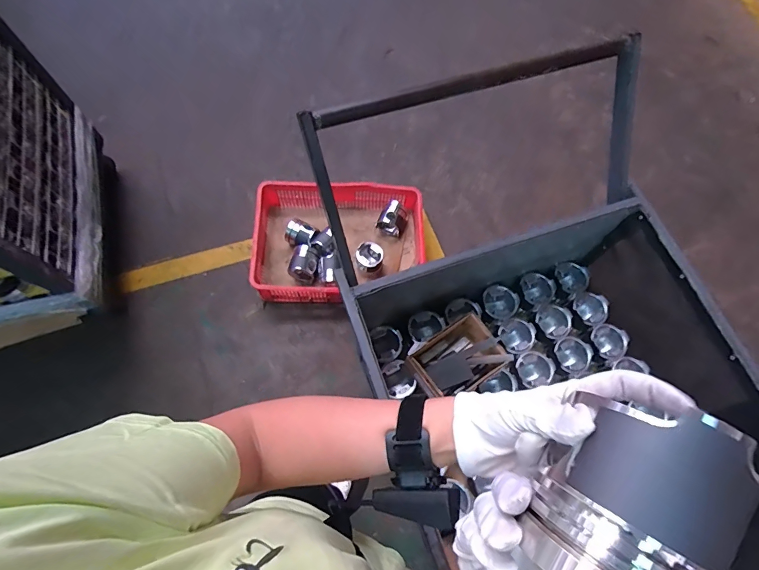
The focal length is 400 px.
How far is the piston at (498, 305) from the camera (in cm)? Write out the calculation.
Edge pixels: (483, 302), (520, 302)
Actual span ≈ 10.3 cm
Apparent span = 520 - 483 = 37 px
Depth = focal length · actual span / apparent span = 400 · 10.3 / 37 = 111.4 cm
